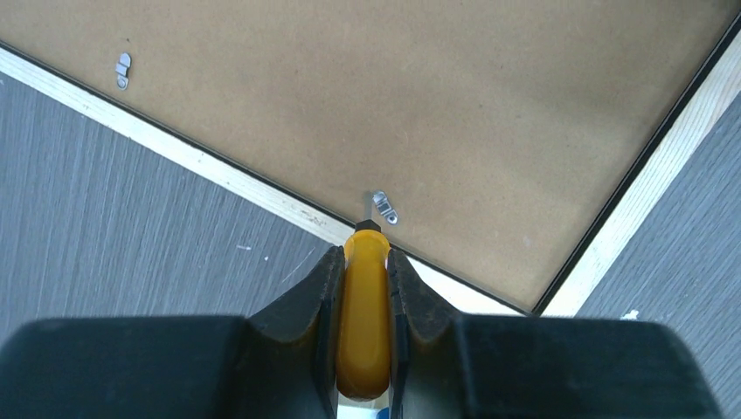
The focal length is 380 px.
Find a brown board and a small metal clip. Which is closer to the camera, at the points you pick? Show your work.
Brown board: at (477, 106), depth ≈ 20.0 cm
Small metal clip: at (124, 61), depth ≈ 23.7 cm
Depths: 20.0 < 23.7
Closer to the camera: brown board
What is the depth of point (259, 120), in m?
0.228
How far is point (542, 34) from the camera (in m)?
0.185
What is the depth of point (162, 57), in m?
0.230
